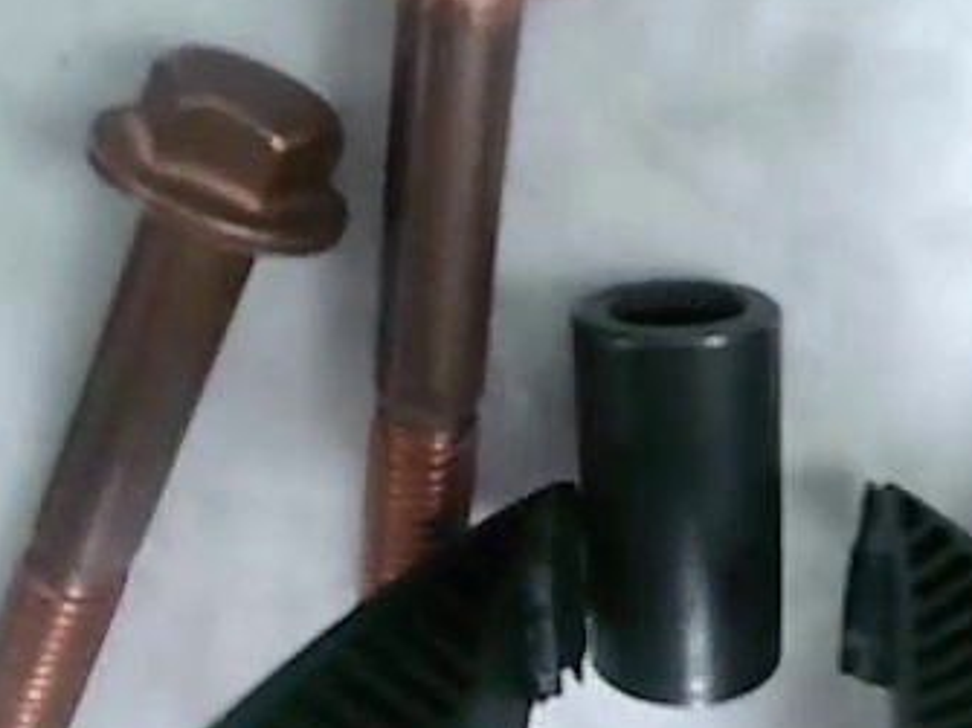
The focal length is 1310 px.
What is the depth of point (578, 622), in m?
0.122
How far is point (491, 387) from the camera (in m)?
0.123
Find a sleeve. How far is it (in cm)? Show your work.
Location: (680, 494)
Opposite edges: (674, 279), (682, 702)
Apparent size = √((682 - 674)² + (702 - 279)²) = 423 px
True size ≈ 3.9 cm
Depth = focal length × true size / apparent size = 1310 × 3.9 / 423 = 12.1 cm
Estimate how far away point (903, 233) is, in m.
0.119
